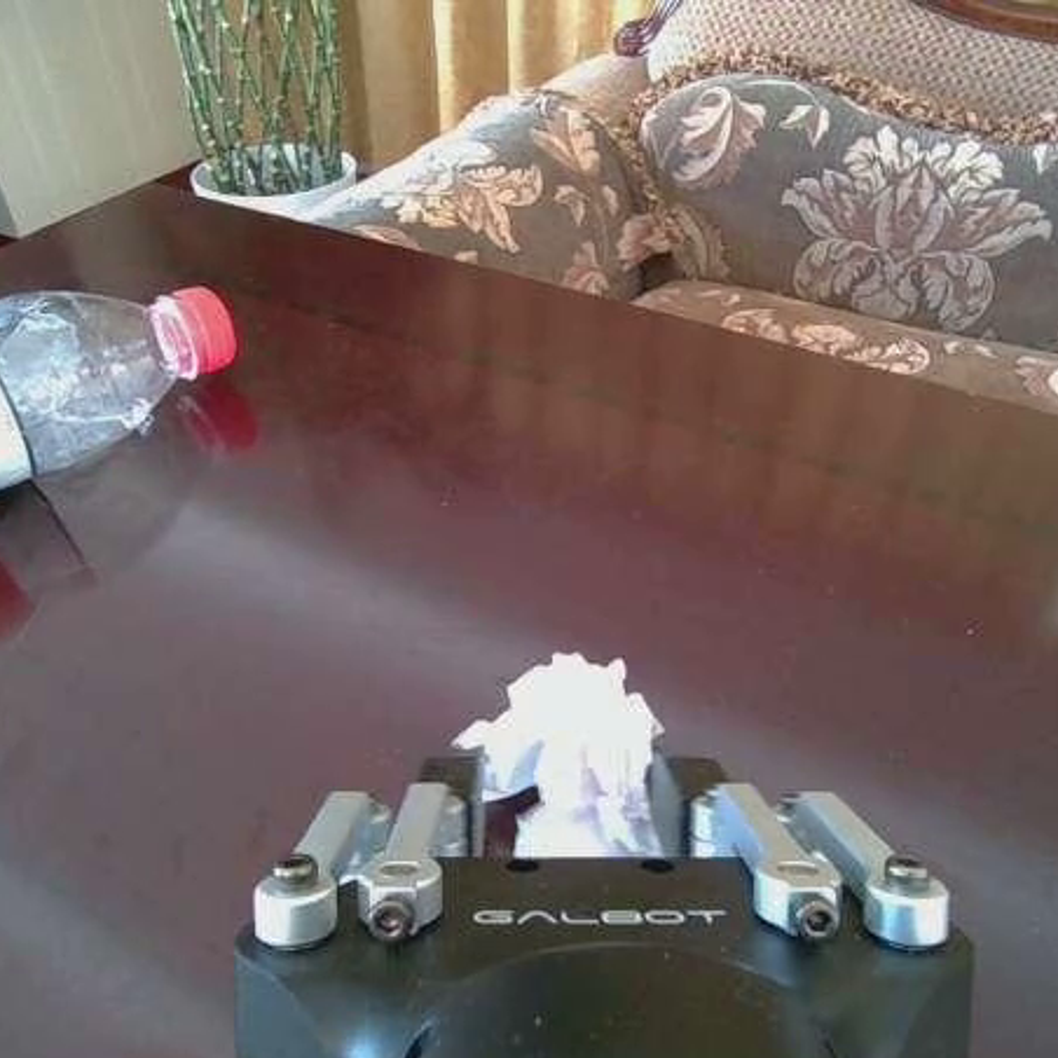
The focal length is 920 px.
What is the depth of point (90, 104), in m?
2.258
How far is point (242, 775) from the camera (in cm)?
24.2
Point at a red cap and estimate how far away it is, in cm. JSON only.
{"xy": [202, 314], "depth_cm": 34.9}
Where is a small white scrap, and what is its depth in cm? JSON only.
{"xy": [572, 736], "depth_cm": 23.3}
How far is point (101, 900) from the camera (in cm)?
21.8
